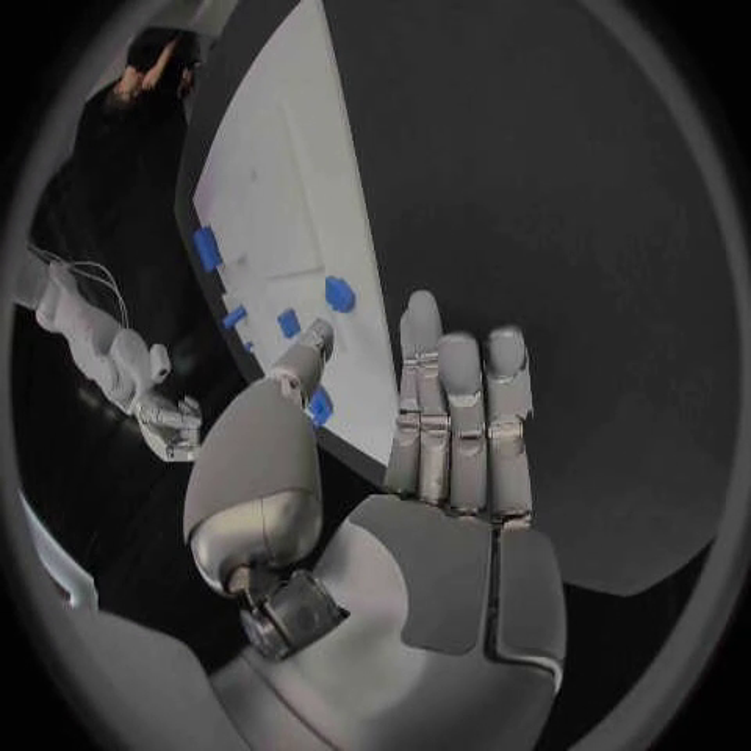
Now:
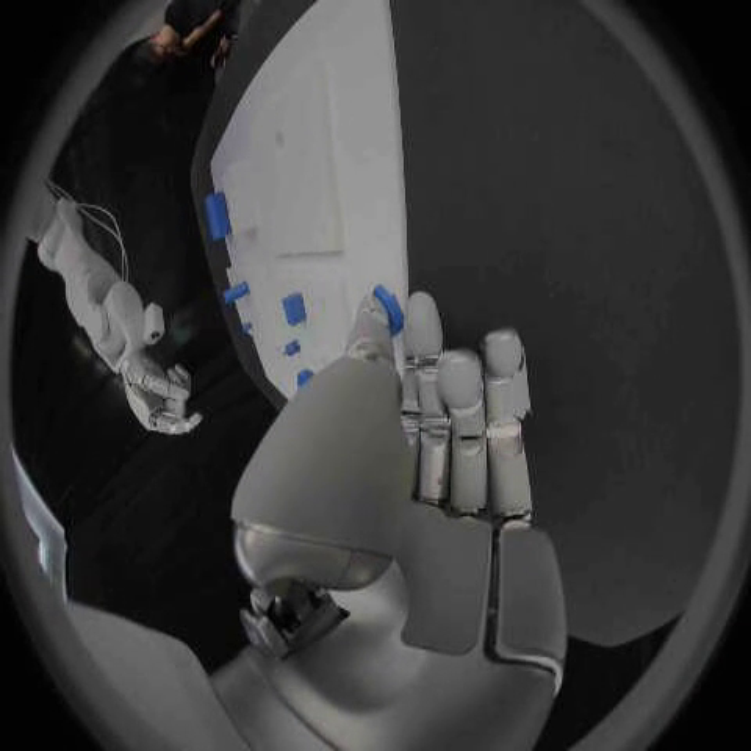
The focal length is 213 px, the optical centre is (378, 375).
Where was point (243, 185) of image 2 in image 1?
[227, 219]
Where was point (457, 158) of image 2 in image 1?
[407, 166]
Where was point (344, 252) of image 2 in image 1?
[325, 267]
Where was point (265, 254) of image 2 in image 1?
[256, 278]
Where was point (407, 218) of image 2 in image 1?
[373, 227]
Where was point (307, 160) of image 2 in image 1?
[280, 191]
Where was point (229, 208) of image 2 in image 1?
[217, 240]
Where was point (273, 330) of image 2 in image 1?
[273, 346]
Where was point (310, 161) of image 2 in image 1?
[283, 192]
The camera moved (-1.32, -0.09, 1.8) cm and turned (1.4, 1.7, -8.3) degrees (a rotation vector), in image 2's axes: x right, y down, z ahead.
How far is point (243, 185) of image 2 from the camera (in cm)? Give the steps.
In image 1: (227, 219)
Lens distortion: too large to triangulate
Depth ≈ 17.9 cm
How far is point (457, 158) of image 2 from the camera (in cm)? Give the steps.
In image 1: (407, 166)
Lens distortion: too large to triangulate
Depth ≈ 8.0 cm
